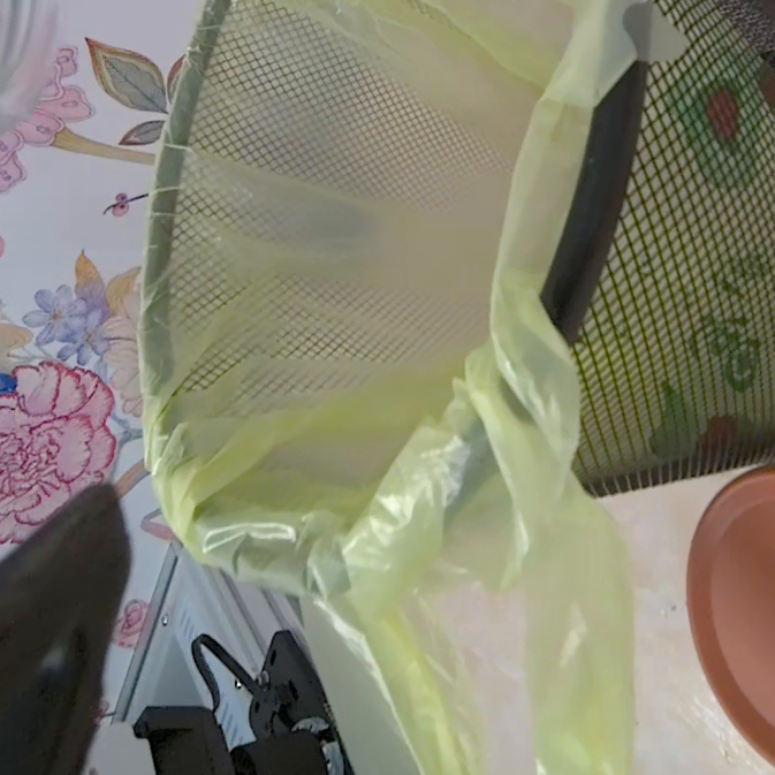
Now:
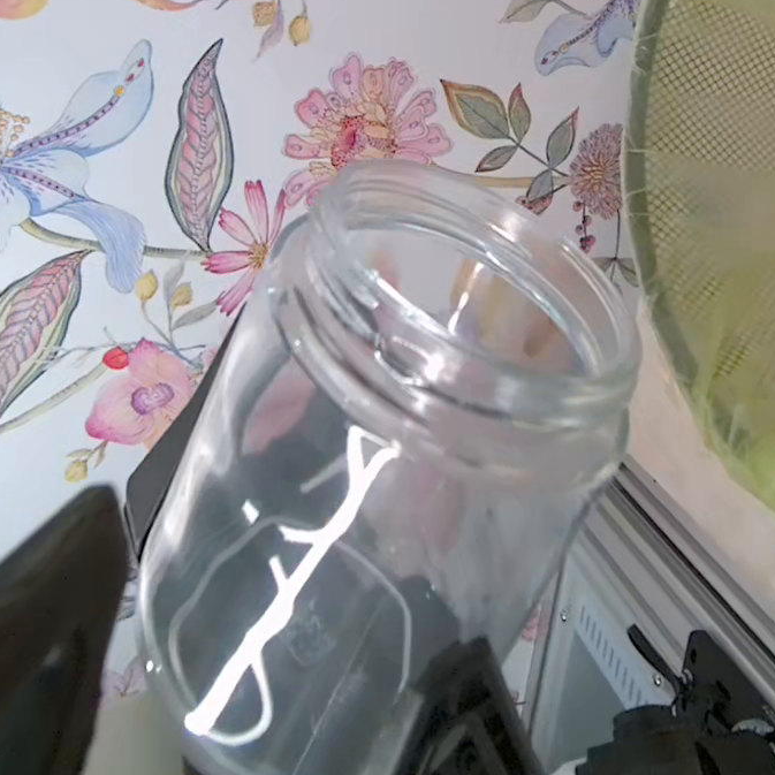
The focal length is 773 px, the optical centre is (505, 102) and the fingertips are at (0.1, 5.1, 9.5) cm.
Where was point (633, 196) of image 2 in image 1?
[161, 194]
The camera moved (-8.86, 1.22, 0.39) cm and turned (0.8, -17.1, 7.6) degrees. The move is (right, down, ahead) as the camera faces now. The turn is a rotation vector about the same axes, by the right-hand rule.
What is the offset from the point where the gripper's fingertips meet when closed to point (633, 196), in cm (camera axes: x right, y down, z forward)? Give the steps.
Match in image 1: (161, 194)
Lens distortion: small
Without the rotation = (161, 194) rotated by (-0.8, 17.1, -7.6) degrees = (425, 224)
Parallax in x = 425 − 633 = -208 px
Pixels from centre = 425 − 505 = -80 px
Depth = (focal length × move right − pixels from centre × move ahead) / parallax = (773 × (-8.86) − (-80) × 0.39) / (-208) = (-6848.78 − (-31.2)) / (-208) = -6817.58 / (-208) = 32.8 cm
Right of the camera ≈ 5.5 cm
Down from the camera ≈ 3.7 cm
From the fingertips = (right, down, depth) − fingertips = (5.5, 3.7, 32.8) − (0.1, 5.1, 9.5) = (5.4, -1.4, 23.3) cm
Between the fingers? no
